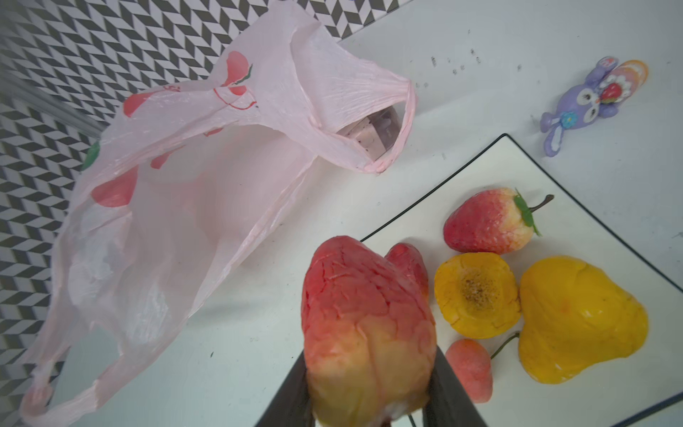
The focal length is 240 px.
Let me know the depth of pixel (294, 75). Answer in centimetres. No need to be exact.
19 centimetres

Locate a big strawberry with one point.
(365, 325)

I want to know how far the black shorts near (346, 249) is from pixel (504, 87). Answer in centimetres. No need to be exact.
not visible

